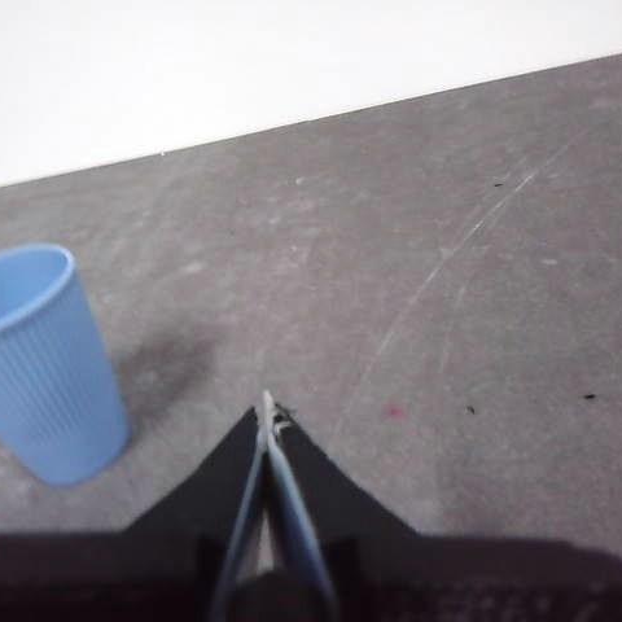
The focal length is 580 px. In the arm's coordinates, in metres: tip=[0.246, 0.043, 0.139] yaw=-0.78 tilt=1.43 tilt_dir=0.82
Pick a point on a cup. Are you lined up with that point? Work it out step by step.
Cup: pixel (18, 363)
Going straight down, the gripper lands: below the picture
Offset right in the picture ≈ -0.119 m
Offset up in the picture ≈ 0.110 m
Picture right, in the arm's axes = (cos(yaw), sin(yaw)) = (cos(-0.78), sin(-0.78)) = (0.711, -0.703)
Picture up, in the arm's axes = (-sin(yaw), cos(yaw)) = (0.703, 0.711)
Move = offset right × picture right + offset up × picture up = -0.119 × (0.711, -0.703) + 0.110 × (0.703, 0.711) = (-0.007, 0.162) m
Goal = tip + move = (0.246, 0.043) + (-0.007, 0.162) = (0.239, 0.205) m
Distance to move = √((-0.007)² + 0.162²) = 0.162 m
Lined up (within 0.02 m)? 0.162 ≥ 0.02, so no
